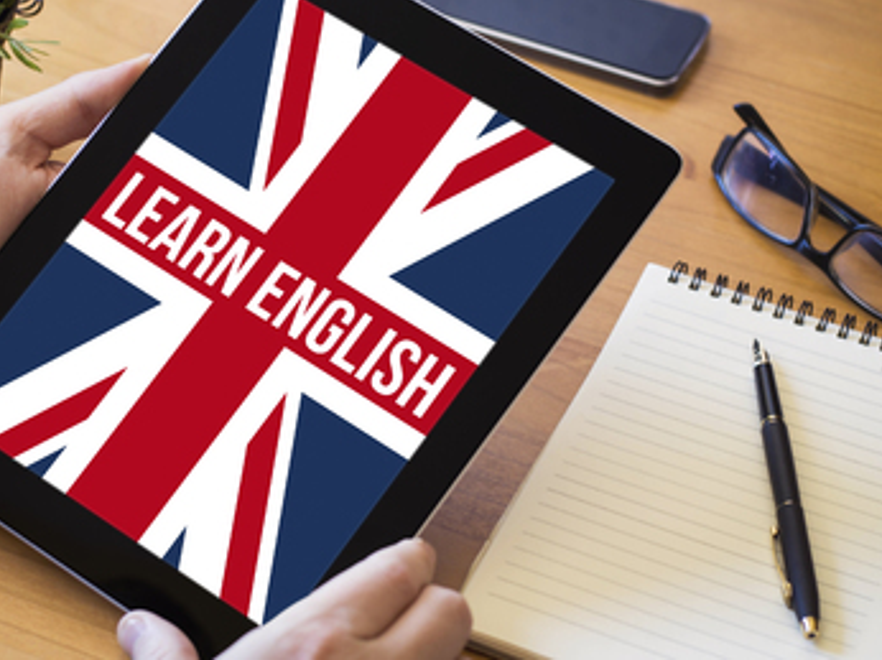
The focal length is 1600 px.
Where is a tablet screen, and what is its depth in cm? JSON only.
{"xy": [274, 301], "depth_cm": 57.7}
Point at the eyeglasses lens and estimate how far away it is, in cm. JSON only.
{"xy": [766, 187], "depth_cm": 71.8}
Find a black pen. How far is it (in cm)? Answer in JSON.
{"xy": [786, 503], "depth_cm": 58.2}
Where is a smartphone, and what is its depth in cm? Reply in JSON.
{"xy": [564, 16], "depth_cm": 79.6}
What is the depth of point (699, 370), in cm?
63.1
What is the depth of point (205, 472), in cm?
55.8
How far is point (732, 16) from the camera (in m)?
0.822
